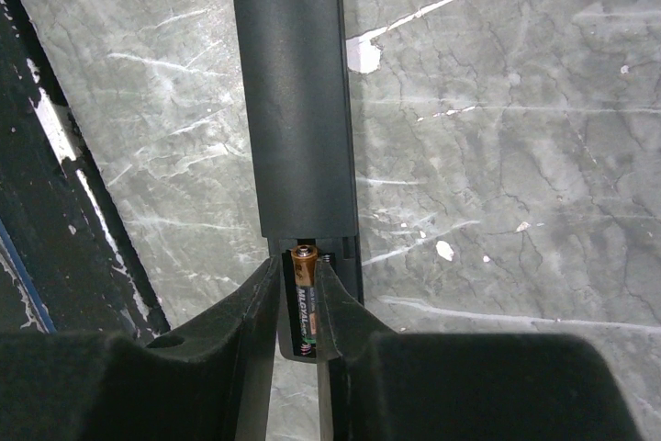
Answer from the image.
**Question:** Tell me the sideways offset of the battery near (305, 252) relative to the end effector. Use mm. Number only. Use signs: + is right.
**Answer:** +4

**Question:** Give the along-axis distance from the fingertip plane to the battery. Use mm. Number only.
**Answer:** 6

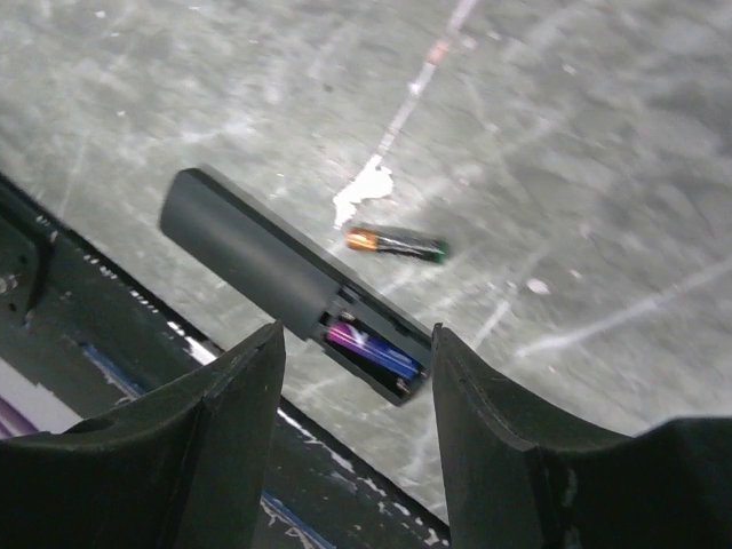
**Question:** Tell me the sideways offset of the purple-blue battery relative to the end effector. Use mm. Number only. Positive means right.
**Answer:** +2

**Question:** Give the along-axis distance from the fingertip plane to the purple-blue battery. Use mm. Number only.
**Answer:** 38

